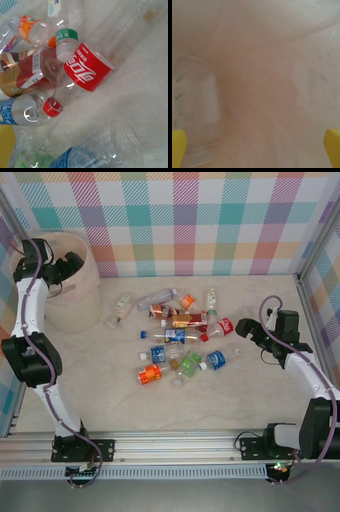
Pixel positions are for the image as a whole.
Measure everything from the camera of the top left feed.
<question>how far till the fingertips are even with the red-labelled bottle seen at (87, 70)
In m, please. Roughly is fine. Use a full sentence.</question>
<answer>In the pointing direction, the distance still to close between the jaws and the red-labelled bottle seen at (87, 70) is 0.12 m.</answer>
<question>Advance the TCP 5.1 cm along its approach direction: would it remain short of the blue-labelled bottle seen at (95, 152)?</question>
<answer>Yes.</answer>
